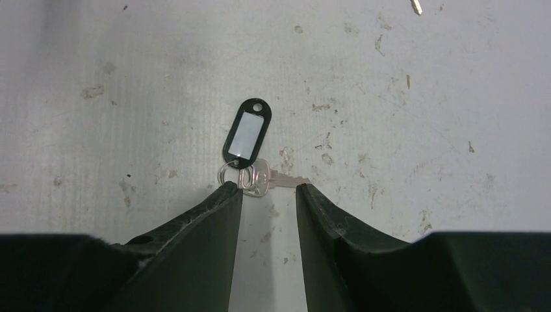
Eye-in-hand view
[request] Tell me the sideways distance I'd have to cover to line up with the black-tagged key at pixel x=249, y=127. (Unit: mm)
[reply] Estimate: 13 mm left.
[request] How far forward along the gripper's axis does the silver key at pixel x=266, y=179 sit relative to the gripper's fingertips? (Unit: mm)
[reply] The silver key at pixel x=266, y=179: 27 mm.
